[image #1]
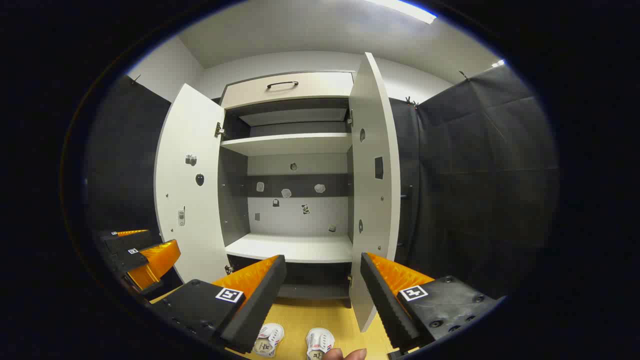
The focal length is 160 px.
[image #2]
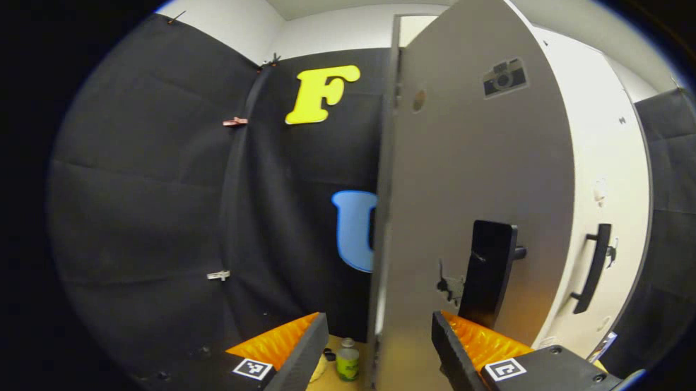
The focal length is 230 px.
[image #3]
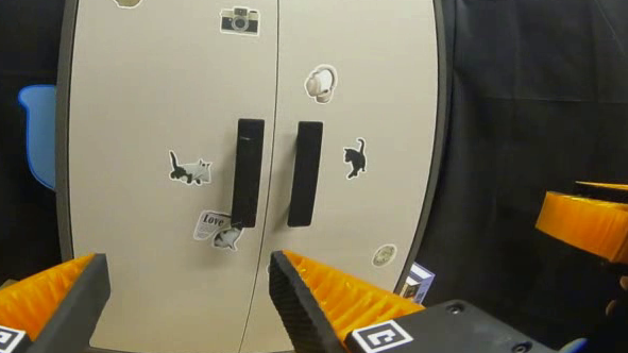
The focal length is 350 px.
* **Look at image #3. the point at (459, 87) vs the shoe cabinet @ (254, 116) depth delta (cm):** 69.1
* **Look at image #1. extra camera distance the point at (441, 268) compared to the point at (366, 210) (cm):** 35.1
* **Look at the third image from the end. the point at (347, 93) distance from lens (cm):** 47.2
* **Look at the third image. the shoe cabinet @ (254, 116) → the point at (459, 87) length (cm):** 94.5
